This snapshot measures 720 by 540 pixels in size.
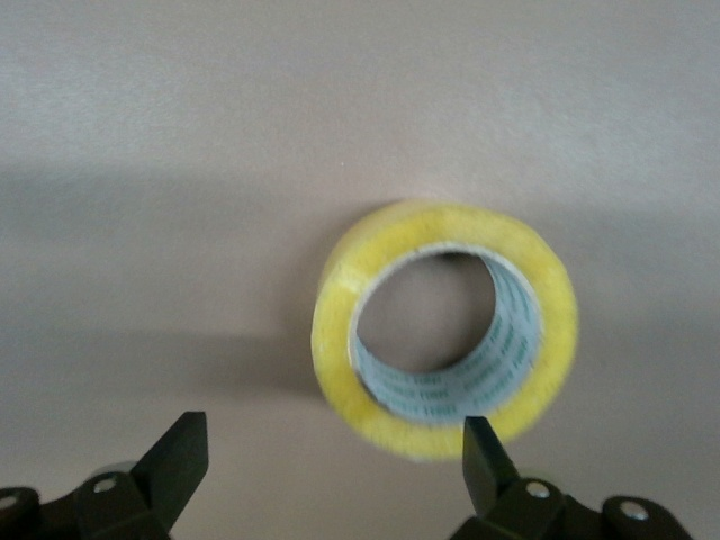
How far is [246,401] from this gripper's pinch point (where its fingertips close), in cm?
5.8

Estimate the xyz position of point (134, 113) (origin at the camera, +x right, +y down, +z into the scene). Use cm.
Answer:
(-9.1, -6.4, 17.1)

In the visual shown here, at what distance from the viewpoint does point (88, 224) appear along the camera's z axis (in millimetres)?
179

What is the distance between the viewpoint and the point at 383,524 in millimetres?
223

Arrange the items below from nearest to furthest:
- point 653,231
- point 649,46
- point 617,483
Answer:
1. point 649,46
2. point 653,231
3. point 617,483

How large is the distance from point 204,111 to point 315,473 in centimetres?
17.2

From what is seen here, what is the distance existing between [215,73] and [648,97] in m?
0.181

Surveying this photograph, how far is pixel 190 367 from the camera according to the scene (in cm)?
19.6

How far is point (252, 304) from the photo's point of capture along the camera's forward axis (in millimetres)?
192

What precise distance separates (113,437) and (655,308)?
0.265 m

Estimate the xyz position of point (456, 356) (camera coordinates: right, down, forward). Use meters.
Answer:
(0.045, 0.039, 0.210)

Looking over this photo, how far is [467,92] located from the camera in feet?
0.594

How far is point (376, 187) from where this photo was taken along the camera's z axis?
18.6cm

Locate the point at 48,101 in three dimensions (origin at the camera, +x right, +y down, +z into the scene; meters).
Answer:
(-0.122, -0.067, 0.168)

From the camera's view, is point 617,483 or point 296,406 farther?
point 617,483

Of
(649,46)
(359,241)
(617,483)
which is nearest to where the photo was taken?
(359,241)

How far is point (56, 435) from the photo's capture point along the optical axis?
0.199 m

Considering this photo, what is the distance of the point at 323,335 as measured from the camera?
164mm

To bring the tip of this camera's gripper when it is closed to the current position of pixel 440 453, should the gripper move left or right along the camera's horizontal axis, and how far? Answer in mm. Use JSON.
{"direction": "right", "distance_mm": 42}

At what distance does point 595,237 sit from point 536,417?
8.6cm

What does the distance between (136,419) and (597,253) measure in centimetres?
22.7

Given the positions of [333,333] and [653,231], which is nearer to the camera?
[333,333]

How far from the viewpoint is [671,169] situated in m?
0.193

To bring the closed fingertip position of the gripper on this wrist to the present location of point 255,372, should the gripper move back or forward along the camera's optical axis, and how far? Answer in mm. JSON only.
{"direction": "forward", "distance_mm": 35}

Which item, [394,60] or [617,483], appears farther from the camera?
[617,483]

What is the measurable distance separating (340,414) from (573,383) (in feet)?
0.401

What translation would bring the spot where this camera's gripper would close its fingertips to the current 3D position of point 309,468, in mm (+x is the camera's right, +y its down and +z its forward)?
(-16, 32, 48)
